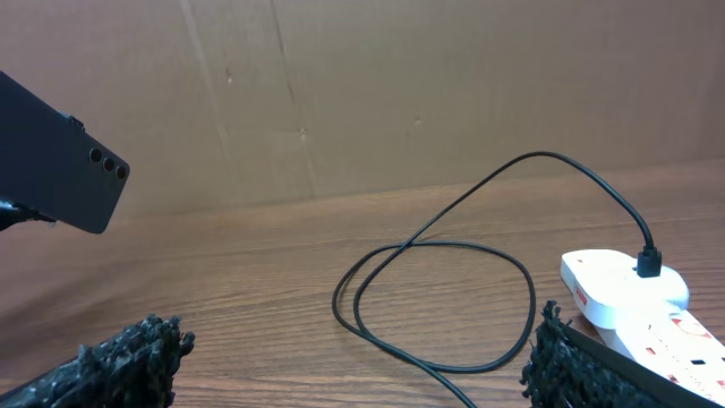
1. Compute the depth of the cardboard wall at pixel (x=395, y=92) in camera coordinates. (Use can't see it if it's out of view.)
~0.573 m.
